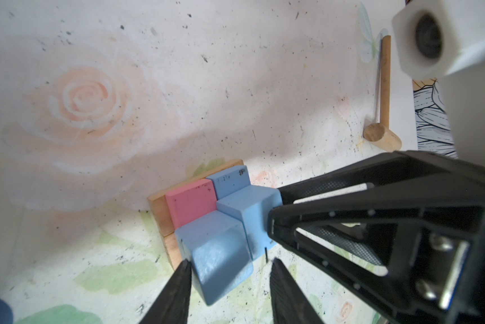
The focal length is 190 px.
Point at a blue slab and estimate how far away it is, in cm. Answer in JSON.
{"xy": [211, 239], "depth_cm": 9.3}
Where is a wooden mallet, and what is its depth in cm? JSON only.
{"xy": [378, 135], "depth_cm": 27.2}
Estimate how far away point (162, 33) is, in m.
0.137
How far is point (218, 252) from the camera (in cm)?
9.4
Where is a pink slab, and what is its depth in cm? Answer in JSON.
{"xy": [190, 200], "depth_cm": 11.7}
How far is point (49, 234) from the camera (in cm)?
10.6
